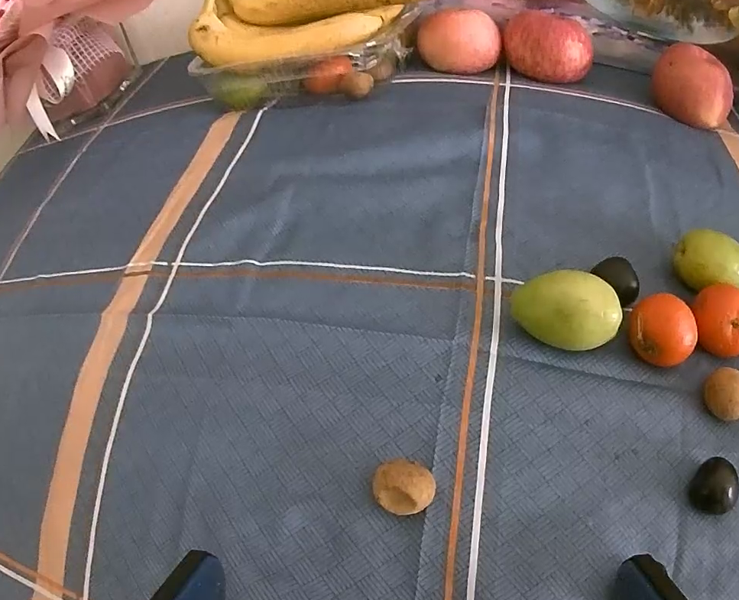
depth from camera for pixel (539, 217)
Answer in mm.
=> Estimated at 271 mm.
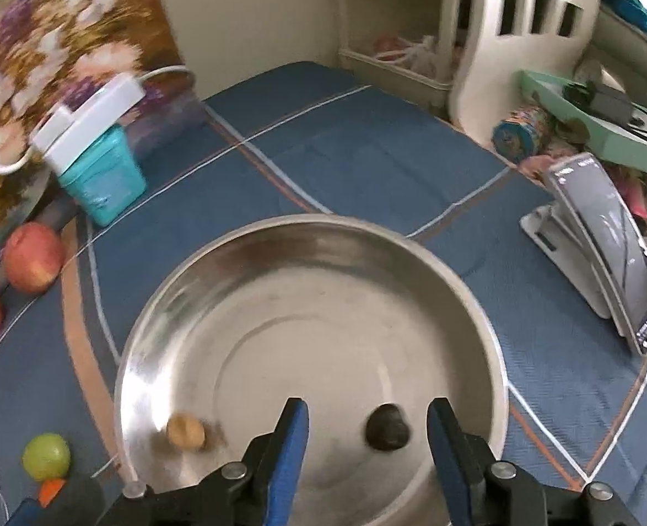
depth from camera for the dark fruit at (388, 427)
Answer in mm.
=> Estimated at 163 mm.
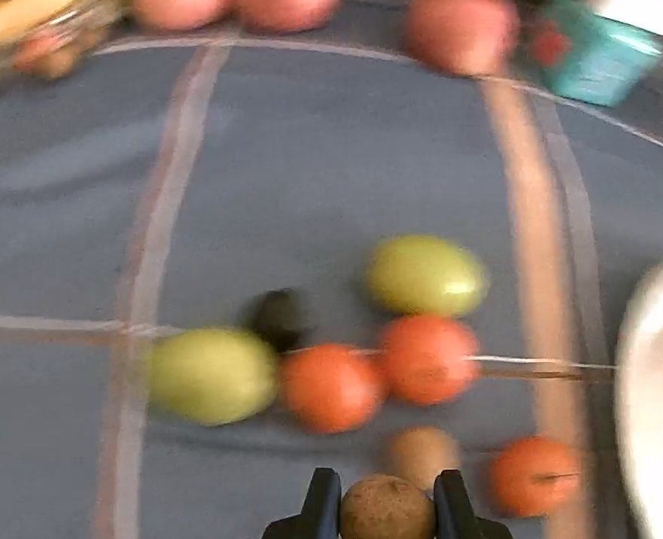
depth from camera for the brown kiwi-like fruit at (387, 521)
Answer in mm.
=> Estimated at 96 mm.
